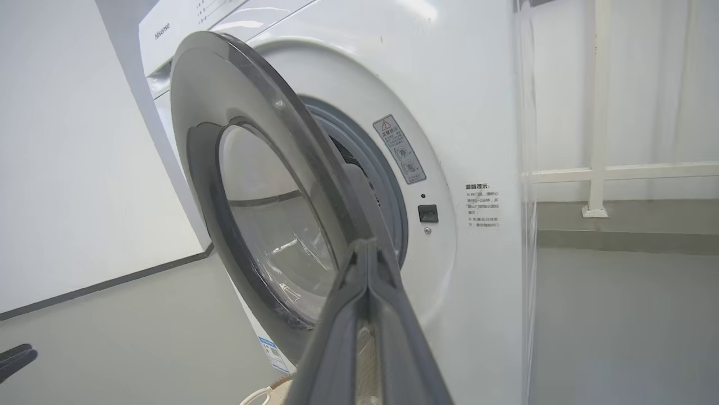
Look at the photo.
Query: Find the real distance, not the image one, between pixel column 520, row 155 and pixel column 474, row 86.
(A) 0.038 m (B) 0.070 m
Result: B
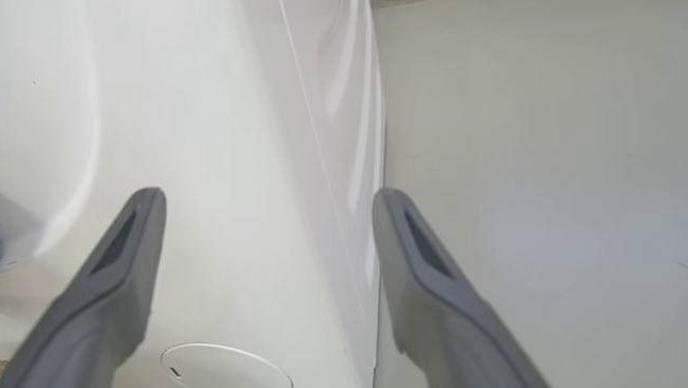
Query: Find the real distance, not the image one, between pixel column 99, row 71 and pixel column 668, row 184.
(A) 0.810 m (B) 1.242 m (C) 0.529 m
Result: C
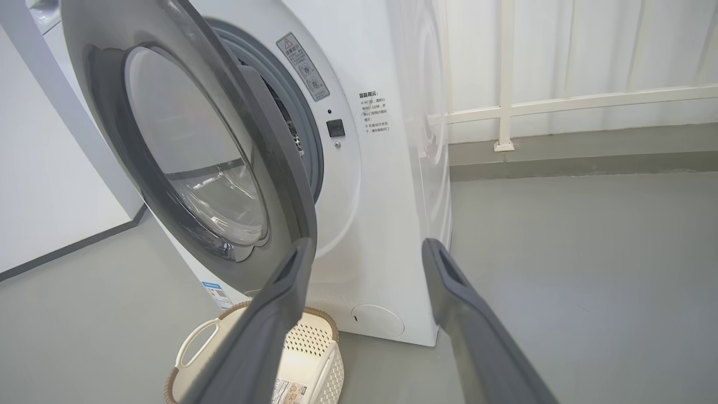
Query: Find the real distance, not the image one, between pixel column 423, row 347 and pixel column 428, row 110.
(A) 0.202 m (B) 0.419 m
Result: B
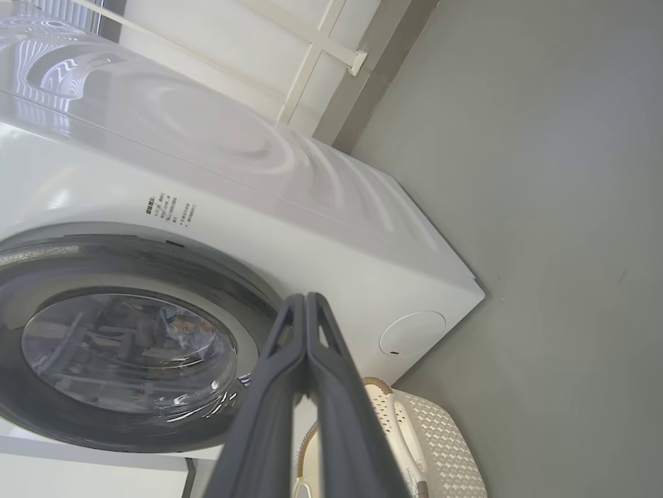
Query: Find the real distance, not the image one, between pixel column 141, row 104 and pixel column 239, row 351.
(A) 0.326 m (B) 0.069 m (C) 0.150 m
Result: A
